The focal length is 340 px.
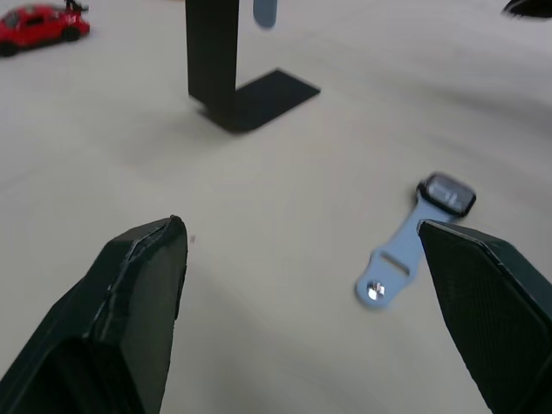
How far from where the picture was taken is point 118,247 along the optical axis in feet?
0.225

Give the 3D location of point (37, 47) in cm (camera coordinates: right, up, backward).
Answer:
(-26.8, 18.0, -38.2)

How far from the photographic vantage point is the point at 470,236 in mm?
77

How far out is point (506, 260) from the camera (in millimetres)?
68

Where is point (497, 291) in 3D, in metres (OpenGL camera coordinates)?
(0.043, -0.016, -0.066)

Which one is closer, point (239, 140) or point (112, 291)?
point (112, 291)

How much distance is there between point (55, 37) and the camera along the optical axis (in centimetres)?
38.7

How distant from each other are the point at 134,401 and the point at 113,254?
27 millimetres

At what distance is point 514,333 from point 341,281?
15.1 centimetres

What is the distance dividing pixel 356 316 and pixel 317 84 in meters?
0.285

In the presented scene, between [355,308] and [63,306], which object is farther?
[355,308]

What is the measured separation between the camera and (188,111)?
1.068 ft

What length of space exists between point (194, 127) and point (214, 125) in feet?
0.060

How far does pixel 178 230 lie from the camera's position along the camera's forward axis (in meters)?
0.092

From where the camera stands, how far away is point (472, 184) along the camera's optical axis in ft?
0.941

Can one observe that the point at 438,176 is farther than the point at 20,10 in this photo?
No

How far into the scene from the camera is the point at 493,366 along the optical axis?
68mm

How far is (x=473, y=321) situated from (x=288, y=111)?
297 mm

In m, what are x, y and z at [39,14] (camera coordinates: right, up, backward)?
(-0.261, 0.213, -0.376)

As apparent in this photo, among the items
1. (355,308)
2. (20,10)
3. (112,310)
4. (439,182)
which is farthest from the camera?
(20,10)

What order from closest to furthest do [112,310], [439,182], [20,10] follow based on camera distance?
[112,310] → [439,182] → [20,10]

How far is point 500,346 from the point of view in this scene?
2.59 inches
